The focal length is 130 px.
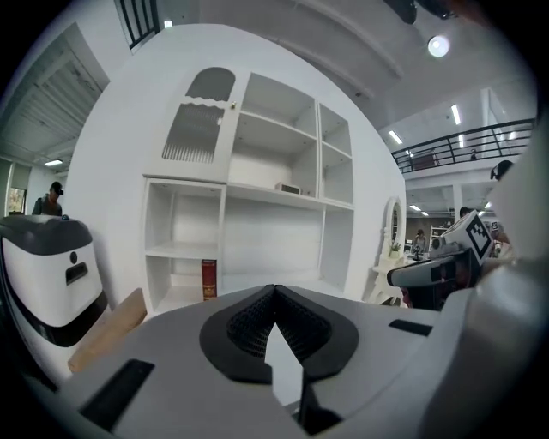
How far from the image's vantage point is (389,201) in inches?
50.32

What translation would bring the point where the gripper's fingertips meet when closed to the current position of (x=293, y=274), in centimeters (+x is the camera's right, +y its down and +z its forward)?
(11.5, 30.3, 69.8)

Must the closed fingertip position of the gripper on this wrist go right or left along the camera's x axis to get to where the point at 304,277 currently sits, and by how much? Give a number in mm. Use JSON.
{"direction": "right", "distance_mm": 199}

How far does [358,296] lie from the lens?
111.6cm

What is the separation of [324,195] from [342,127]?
521mm

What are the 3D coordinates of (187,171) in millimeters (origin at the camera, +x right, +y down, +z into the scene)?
(-286, -163, 361)

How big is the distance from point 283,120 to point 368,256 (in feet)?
4.763

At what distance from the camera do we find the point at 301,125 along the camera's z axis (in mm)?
710

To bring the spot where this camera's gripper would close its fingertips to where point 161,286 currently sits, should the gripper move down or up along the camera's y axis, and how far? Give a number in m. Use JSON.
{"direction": "down", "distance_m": 0.235}

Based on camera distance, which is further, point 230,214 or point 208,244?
point 230,214

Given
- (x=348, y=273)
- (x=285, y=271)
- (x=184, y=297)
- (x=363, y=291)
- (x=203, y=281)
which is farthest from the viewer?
(x=363, y=291)

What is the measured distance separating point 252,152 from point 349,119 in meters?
1.176

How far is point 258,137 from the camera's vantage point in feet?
1.995

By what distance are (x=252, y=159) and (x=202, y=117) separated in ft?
1.194

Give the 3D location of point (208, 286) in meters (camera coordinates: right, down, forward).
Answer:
(-0.227, 0.228, 0.388)

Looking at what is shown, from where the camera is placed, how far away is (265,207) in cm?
78.5

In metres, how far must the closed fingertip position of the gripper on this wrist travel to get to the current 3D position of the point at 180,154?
0.493

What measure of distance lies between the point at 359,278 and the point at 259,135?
57.73 inches

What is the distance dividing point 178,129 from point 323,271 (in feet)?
3.643

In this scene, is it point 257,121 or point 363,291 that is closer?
point 257,121

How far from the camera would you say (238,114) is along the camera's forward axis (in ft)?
1.373

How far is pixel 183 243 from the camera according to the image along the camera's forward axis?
53.4 centimetres

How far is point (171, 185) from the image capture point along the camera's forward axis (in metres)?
0.380

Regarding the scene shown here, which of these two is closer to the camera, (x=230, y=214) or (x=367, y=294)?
(x=230, y=214)

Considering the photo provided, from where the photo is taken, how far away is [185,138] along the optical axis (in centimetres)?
35.6

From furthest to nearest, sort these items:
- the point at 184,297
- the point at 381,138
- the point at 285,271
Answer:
the point at 381,138 → the point at 285,271 → the point at 184,297

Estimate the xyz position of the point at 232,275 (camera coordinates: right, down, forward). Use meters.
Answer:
(-0.237, 0.305, 0.665)
